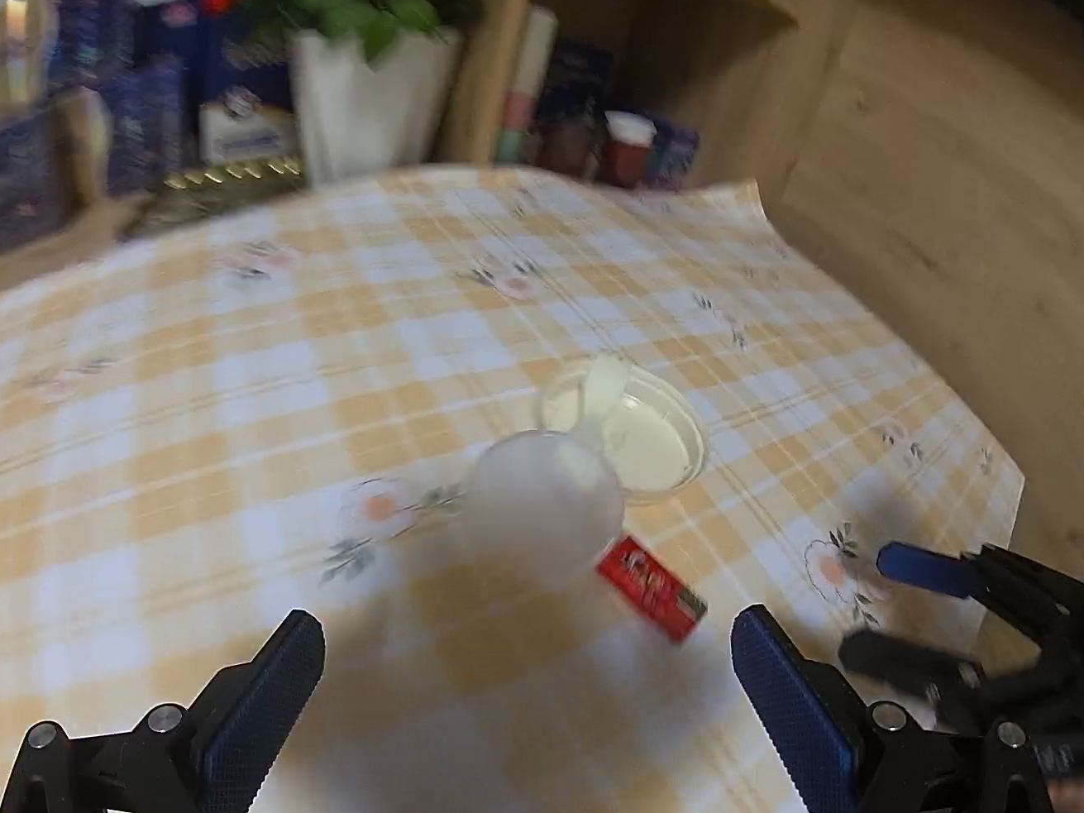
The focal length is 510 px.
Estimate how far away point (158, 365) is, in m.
0.23
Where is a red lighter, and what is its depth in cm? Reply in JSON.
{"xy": [652, 588], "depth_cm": 19.5}
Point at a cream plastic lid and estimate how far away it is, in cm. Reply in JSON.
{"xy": [652, 437], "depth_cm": 26.9}
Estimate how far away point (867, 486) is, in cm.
29.0
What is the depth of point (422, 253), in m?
0.35
